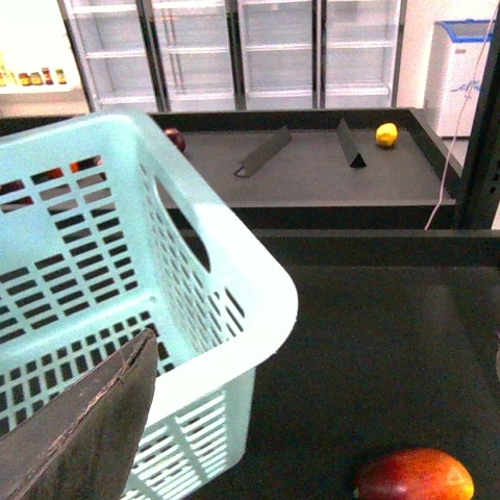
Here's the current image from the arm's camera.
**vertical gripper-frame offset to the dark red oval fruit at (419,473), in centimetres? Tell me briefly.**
A correction of 31.4 centimeters down.

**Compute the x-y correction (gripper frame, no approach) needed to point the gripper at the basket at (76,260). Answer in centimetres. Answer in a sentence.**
Move 21.5 centimeters left and 13.2 centimeters down.

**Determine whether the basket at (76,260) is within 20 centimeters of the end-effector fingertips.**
Nope.

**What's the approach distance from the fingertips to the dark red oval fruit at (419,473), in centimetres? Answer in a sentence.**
I'd say 16.4 centimeters.

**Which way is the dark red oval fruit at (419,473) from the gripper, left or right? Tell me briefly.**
My answer: right.

